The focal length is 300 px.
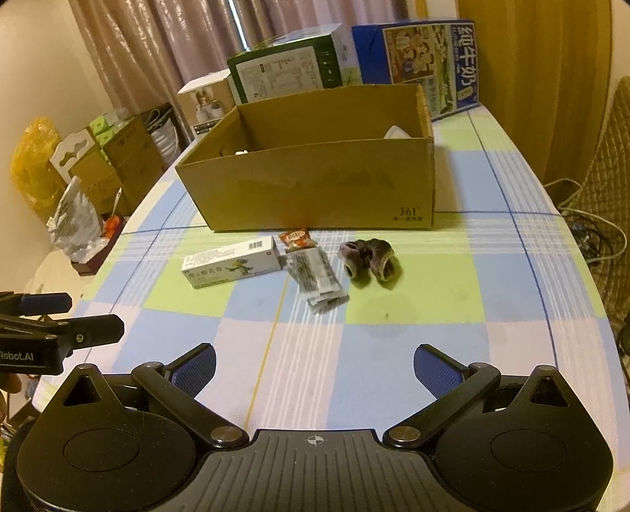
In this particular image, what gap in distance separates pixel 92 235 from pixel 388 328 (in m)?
1.269

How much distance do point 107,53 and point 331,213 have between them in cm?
205.8

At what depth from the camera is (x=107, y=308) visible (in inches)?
16.23

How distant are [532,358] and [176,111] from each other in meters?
1.906

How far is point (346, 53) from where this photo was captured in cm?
54.1

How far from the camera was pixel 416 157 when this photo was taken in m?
0.304

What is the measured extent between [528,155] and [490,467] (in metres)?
0.976

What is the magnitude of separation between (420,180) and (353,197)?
8.4 centimetres

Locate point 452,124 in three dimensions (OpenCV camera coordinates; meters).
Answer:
(0.294, -0.286, 0.566)

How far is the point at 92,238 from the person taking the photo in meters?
1.033

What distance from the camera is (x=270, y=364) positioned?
0.295 m

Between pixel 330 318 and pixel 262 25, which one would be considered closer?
pixel 330 318

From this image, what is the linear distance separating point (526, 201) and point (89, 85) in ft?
7.762

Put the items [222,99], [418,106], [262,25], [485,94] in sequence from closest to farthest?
[418,106] < [222,99] < [485,94] < [262,25]

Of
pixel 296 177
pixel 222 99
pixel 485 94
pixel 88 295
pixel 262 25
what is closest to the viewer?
pixel 296 177

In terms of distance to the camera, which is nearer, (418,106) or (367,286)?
(367,286)

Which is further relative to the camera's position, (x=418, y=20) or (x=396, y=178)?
(x=418, y=20)

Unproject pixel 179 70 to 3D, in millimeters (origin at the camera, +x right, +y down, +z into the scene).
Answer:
(-764, -1066, 1374)

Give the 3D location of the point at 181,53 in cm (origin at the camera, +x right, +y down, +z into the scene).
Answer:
(-73.3, -113.3, 128.9)

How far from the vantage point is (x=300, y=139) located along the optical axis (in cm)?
55.0

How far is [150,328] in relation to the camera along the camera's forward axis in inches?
14.35

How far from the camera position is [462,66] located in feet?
1.718

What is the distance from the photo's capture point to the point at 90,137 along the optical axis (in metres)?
1.244
